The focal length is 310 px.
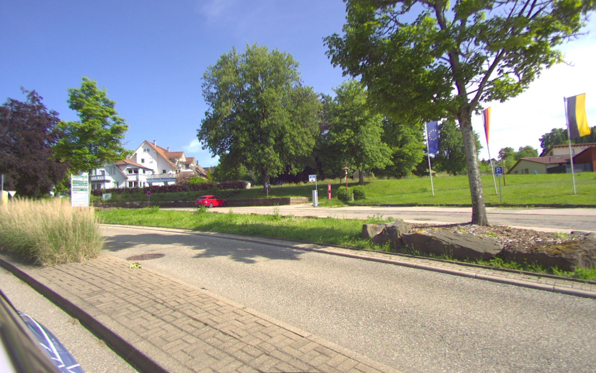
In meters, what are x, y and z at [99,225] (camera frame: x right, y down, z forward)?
(-4.02, 0.80, 6.43)

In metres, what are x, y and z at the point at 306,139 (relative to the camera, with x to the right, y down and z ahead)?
(1.60, -5.37, 37.03)

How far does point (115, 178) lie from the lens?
62.0 metres

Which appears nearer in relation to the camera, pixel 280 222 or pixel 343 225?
pixel 343 225

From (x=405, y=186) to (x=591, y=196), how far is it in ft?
66.4

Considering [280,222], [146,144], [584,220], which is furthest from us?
[146,144]

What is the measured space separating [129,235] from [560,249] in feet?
40.2

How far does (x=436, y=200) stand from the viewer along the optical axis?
27.8 metres

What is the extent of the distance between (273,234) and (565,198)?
23459 millimetres

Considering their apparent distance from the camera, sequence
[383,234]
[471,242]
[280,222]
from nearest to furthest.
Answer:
[471,242], [383,234], [280,222]

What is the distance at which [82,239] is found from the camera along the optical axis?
623 cm

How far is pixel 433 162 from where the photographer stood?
7830cm

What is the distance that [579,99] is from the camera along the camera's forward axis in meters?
21.7

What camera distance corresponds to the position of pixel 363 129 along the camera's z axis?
123 feet

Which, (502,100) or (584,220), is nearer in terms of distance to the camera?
(502,100)

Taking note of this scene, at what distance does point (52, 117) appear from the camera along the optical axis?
172 ft

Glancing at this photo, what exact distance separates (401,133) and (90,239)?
54.8 meters

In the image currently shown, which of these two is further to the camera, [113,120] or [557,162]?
[557,162]

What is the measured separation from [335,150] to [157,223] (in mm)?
27212

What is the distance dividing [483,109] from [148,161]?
83.0 m

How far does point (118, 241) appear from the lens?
391 inches

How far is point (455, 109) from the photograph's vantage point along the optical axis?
7.65 m

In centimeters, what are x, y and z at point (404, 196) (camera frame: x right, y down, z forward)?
(1149, 113, 3197)
